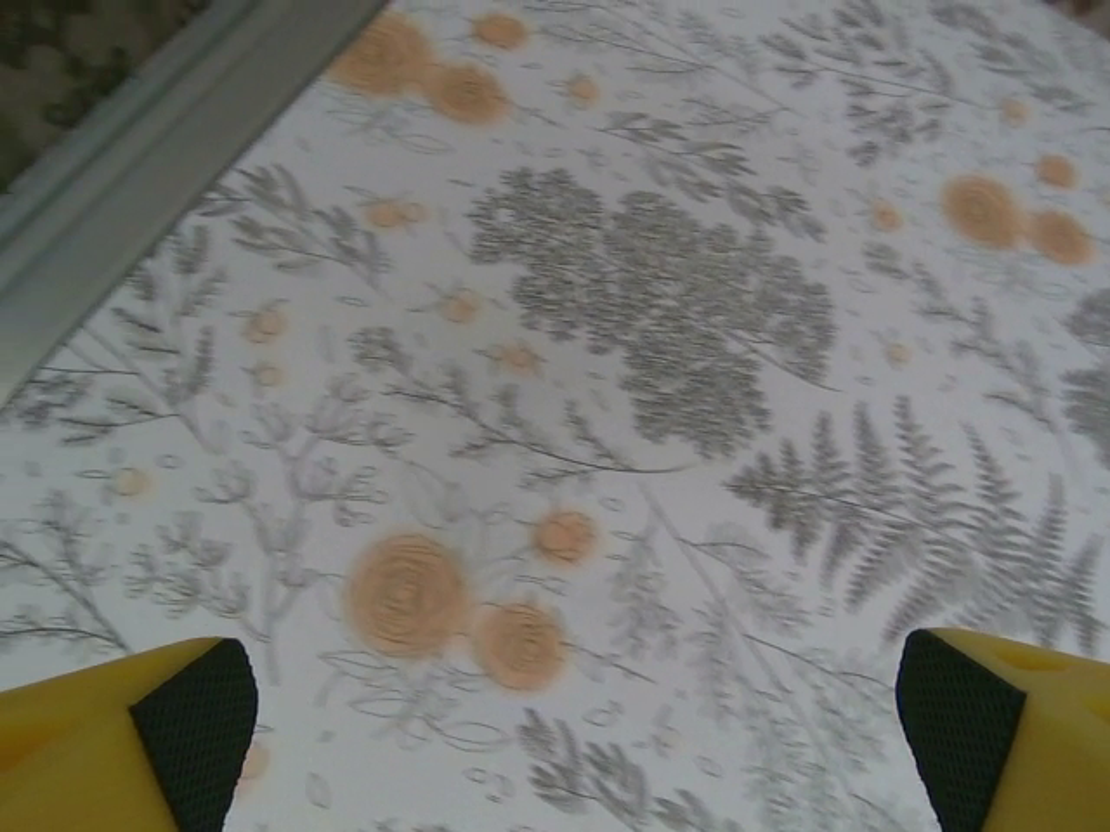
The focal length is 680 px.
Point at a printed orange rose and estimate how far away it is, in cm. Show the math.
Position in the image: (406, 590)
Endpoints: (346, 596), (467, 596)
Span in the image = 467 - 346 = 121 px
Actual span ~ 3.9 cm
Distance from the camera = focal length * actual span / span in the image = 680 * 3.9 / 121 = 21.9 cm
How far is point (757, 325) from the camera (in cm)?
27.5
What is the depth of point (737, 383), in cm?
26.5
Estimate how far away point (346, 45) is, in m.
0.28
